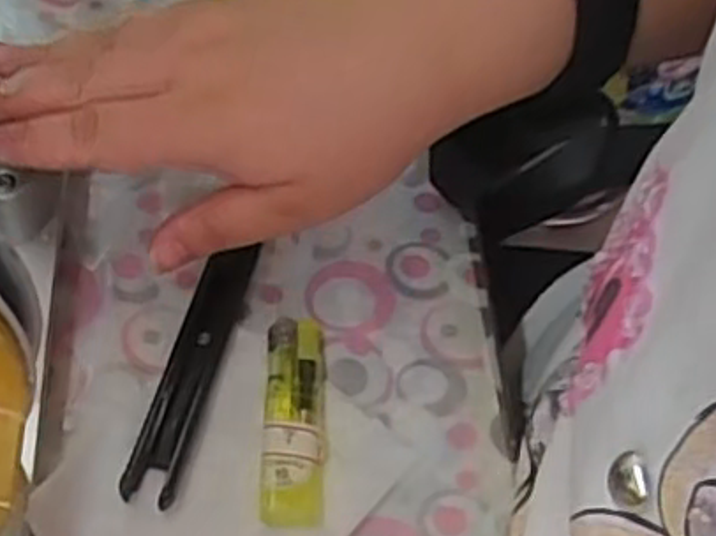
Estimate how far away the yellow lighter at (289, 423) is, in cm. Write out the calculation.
Endpoints: (301, 319), (289, 529)
Actual span ≈ 7.3 cm
Apparent span = √((301 − 289)² + (529 − 319)²) = 210 px
Focal length ≈ 1020 px
Depth = focal length × actual span ÷ apparent span = 1020 × 7.3 ÷ 210 = 35.5 cm
